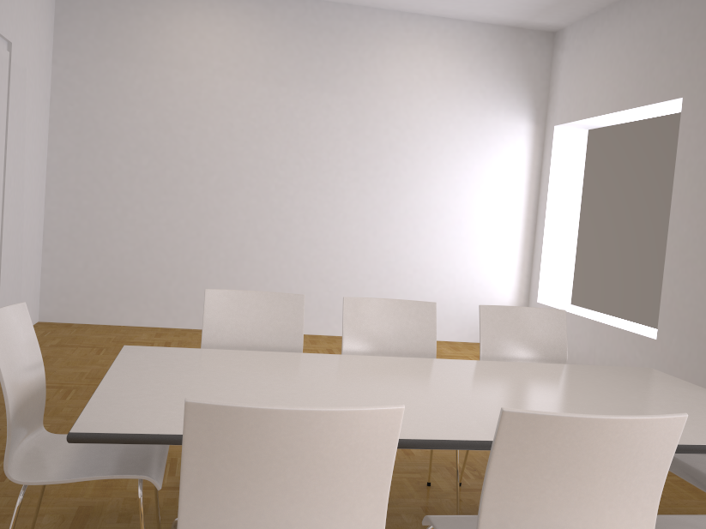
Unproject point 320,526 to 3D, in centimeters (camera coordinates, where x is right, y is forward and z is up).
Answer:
(-7, 172, -59)

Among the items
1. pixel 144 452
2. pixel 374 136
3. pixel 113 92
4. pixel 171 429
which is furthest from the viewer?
pixel 374 136

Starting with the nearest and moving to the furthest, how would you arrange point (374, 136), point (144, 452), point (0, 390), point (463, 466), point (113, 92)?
point (144, 452) → point (463, 466) → point (0, 390) → point (113, 92) → point (374, 136)

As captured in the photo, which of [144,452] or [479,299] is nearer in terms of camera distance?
[144,452]

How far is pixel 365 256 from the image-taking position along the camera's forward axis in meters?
8.19

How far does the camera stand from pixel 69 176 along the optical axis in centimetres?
760

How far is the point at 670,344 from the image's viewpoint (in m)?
5.87

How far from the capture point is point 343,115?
26.3ft

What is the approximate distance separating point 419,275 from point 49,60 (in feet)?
14.1

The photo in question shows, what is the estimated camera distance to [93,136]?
300 inches

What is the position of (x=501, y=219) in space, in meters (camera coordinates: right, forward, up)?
(1.65, 8.43, 0.51)

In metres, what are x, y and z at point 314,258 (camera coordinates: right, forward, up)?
(-0.41, 8.10, 0.06)

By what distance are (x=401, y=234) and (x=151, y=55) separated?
3142mm

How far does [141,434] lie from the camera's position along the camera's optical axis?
6.55 ft

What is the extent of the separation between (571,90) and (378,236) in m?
2.52

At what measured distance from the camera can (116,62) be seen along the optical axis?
7587 millimetres

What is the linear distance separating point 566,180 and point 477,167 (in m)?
0.99

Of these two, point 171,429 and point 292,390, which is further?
point 292,390

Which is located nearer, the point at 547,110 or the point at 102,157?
the point at 102,157

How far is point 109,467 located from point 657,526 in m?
1.69

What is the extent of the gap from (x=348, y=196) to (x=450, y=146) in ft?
4.12

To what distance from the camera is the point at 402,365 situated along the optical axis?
316 centimetres

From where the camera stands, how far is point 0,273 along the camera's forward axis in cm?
605
